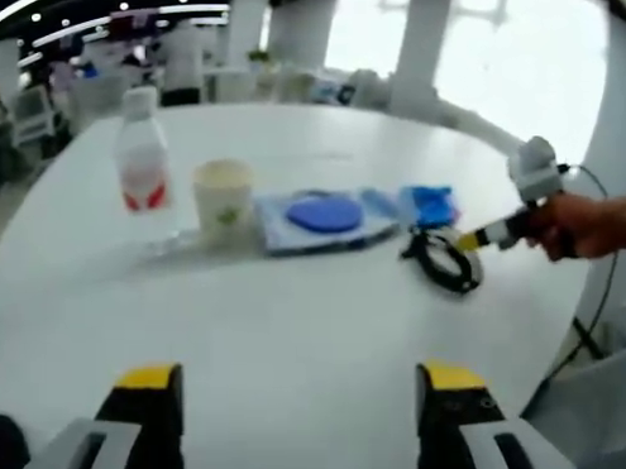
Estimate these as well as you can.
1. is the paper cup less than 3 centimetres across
No.
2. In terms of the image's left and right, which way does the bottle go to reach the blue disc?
Right.
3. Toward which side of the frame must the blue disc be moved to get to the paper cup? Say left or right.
Left.
